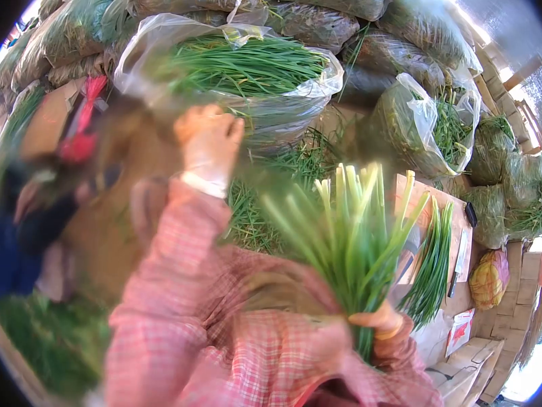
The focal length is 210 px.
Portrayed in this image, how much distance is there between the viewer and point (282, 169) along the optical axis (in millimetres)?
776

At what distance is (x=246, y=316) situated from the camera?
28.0 centimetres

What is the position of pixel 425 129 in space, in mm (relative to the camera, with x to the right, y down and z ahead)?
(451, -218, 460)

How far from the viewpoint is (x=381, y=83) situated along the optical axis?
0.772 metres

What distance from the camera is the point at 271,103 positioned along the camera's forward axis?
1.724 ft

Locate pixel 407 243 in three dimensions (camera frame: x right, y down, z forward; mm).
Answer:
(410, 121, 520)

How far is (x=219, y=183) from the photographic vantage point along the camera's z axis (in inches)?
9.62

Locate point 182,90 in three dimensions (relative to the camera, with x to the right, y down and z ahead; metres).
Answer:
(-0.231, -0.290, 0.448)

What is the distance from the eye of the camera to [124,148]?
2.398 feet

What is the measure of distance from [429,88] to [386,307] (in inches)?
44.08

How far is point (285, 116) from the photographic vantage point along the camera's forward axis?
605 millimetres

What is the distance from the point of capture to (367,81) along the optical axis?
2.589 feet

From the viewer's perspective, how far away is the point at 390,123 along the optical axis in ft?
2.102
